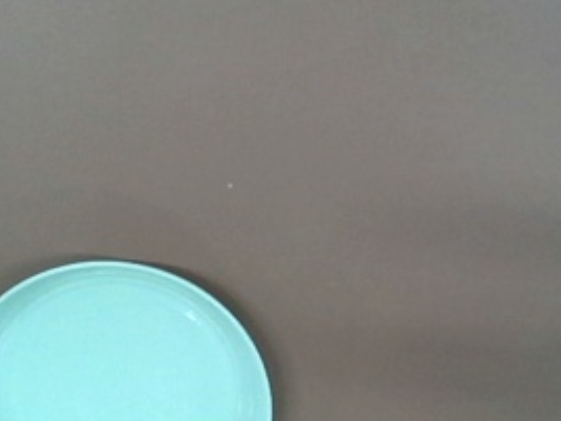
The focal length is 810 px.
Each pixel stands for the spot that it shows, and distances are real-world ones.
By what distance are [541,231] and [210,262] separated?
205mm

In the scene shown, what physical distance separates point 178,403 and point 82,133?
182mm

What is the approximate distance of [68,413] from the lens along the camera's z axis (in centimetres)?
52.2

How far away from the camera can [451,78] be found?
0.476m

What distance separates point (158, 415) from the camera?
524mm

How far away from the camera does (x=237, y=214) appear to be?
496 millimetres

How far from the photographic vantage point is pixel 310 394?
20.56 inches

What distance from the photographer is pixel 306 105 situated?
0.481 m

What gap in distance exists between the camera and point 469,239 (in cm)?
49.8

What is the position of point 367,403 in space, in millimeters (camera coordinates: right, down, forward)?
(57, 125, 524)

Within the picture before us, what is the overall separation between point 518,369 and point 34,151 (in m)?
0.332

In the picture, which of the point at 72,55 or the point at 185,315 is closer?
the point at 72,55

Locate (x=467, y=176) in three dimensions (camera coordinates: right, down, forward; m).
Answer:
(0.113, -0.020, 0.489)

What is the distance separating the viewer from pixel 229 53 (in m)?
0.474

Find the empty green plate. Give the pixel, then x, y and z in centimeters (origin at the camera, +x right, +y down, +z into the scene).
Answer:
(111,403), at (-10.9, 12.5, 52.2)

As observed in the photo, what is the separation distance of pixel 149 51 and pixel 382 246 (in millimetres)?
181
